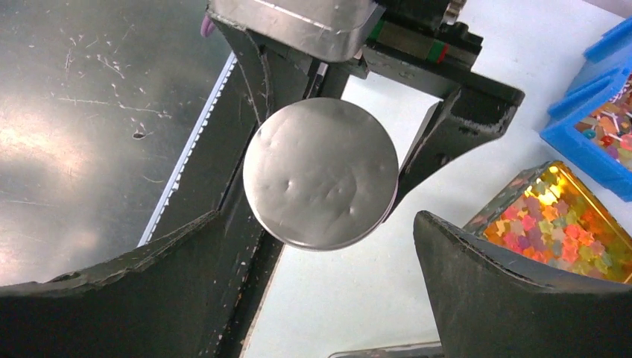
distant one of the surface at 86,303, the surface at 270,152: surface at 270,152
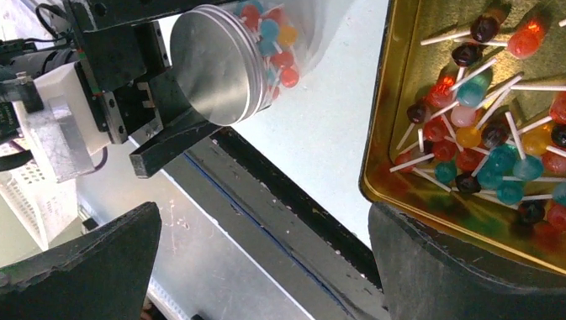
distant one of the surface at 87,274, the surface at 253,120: surface at 253,120
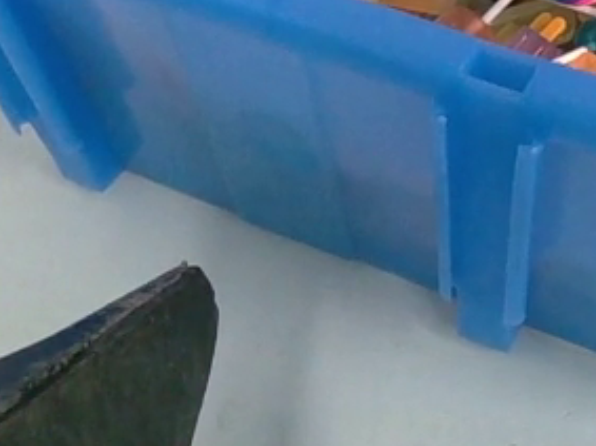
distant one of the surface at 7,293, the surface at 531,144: surface at 7,293
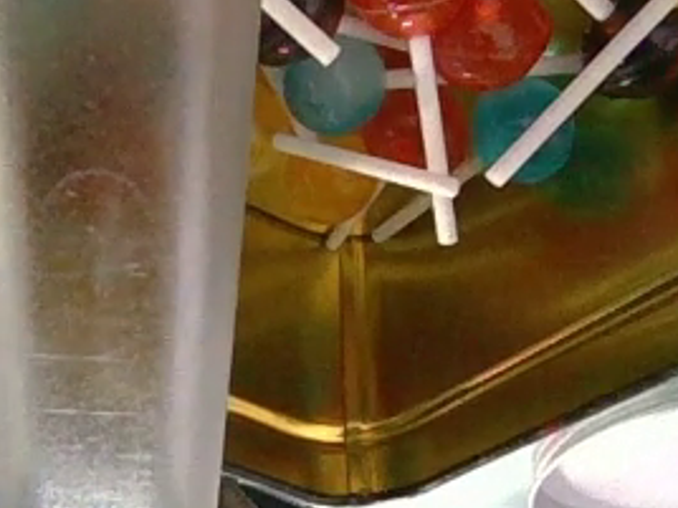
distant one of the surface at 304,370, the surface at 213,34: surface at 304,370
